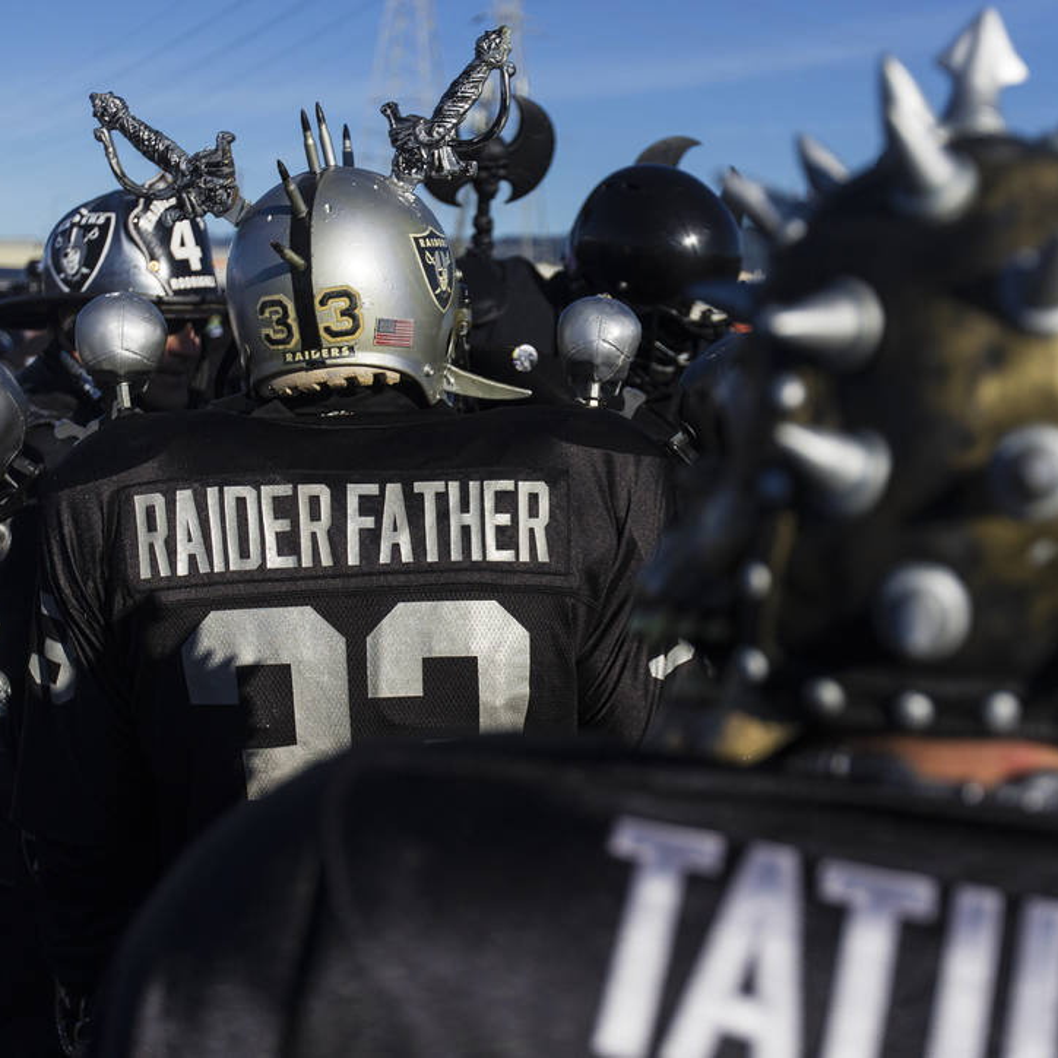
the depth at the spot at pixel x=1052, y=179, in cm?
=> ~127.5 cm
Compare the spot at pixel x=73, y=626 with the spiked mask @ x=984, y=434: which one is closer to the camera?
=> the spiked mask @ x=984, y=434
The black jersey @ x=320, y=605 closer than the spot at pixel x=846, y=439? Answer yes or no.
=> no
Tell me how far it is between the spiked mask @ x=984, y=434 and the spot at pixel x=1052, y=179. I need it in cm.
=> ~16.0 cm
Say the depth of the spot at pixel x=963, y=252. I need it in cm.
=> ~126.3 cm
